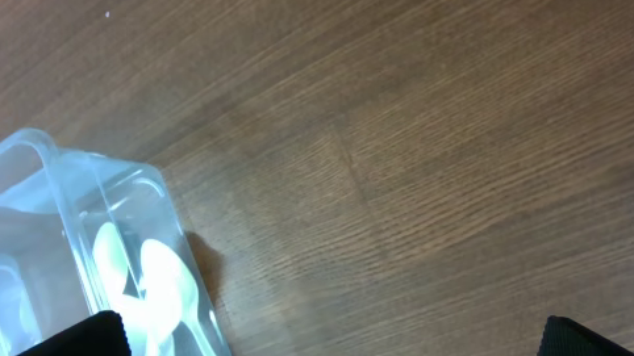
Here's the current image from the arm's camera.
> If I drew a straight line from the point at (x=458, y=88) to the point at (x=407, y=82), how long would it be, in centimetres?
3.2
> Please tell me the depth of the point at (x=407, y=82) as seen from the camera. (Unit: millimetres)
265
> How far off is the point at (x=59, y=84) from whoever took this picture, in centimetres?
37.3
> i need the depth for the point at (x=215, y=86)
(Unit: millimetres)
316
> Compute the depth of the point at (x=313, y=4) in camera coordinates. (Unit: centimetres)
29.0
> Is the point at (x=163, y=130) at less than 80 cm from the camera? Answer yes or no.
yes
